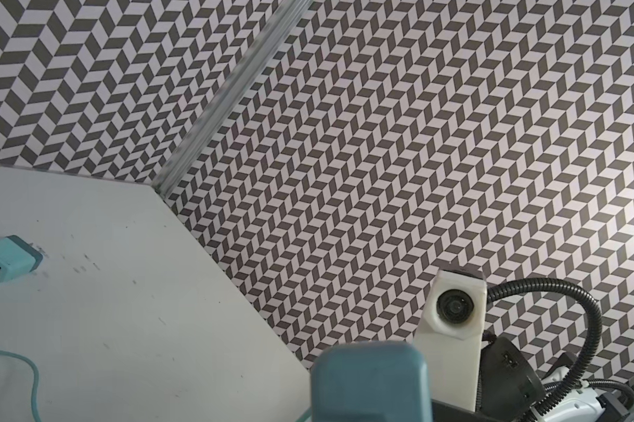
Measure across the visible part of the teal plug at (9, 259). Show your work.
Real span ≈ 4.9 cm
Opposite edges: (2, 238), (15, 277)
Span in pixels = √((15 - 2)² + (277 - 238)²) = 41 px
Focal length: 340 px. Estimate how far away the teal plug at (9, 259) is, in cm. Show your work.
Distance from the camera = focal length × real span / span in pixels = 340 × 4.9 / 41 = 40.6 cm
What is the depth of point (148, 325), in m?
0.520
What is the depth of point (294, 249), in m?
0.815
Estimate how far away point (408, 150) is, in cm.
74.0
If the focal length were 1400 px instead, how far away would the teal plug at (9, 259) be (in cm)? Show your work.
Distance from the camera = focal length × real span / span in pixels = 1400 × 4.9 / 41 = 167.3 cm
